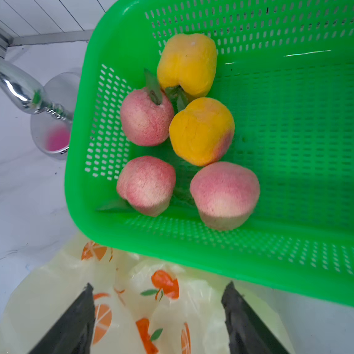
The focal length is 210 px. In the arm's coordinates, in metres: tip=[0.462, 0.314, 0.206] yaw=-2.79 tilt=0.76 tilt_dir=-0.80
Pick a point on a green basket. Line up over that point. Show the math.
Green basket: at (320, 254)
Where the gripper would land: (196, 271)
Gap right in the picture ≈ 0.097 m
Gap up in the picture ≈ 0.014 m
Picture right, in the arm's axes = (cos(yaw), sin(yaw)) = (cos(-2.79), sin(-2.79)) = (-0.939, -0.344)
Picture up, in the arm's axes = (-sin(yaw), cos(yaw)) = (0.344, -0.939)
Move = gap right · picture right + gap up · picture up = 0.097 · (-0.939, -0.344) + 0.014 · (0.344, -0.939) = (-0.086, -0.047) m
New position = tip + move = (0.462, 0.314) + (-0.086, -0.047) = (0.376, 0.267) m
Length of the move = √((-0.086)² + (-0.047)²) = 0.098 m
Lined up before moving (within 0.02 m)? 0.098 ≥ 0.02, so no
